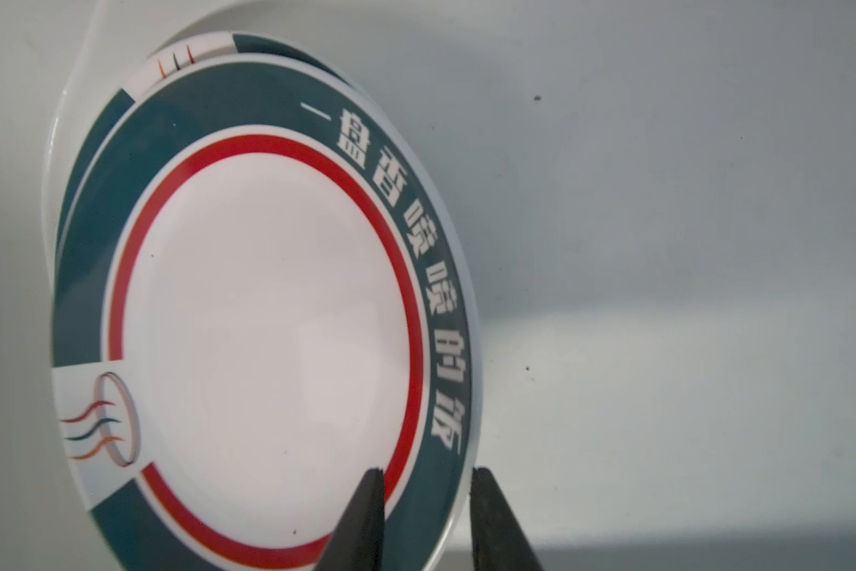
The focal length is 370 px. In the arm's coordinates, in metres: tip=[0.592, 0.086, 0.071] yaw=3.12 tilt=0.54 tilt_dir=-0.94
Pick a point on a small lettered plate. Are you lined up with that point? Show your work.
Small lettered plate: at (266, 321)
Going straight down, the gripper lands at: (430, 473)
Gap right in the picture ≈ -0.073 m
Gap up in the picture ≈ 0.032 m
Picture right, in the arm's axes = (cos(yaw), sin(yaw)) = (cos(3.12), sin(3.12)) = (-1.000, 0.022)
Picture up, in the arm's axes = (-sin(yaw), cos(yaw)) = (-0.022, -1.000)
Move = gap right * picture right + gap up * picture up = -0.073 * (-1.000, 0.022) + 0.032 * (-0.022, -1.000) = (0.072, -0.034) m
Goal = tip + move = (0.592, 0.086) + (0.072, -0.034) = (0.664, 0.052) m
Length of the move = sqrt(0.072^2 + (-0.034)^2) = 0.080 m
Lined up (within 0.02 m)? 0.080 >= 0.02, so no
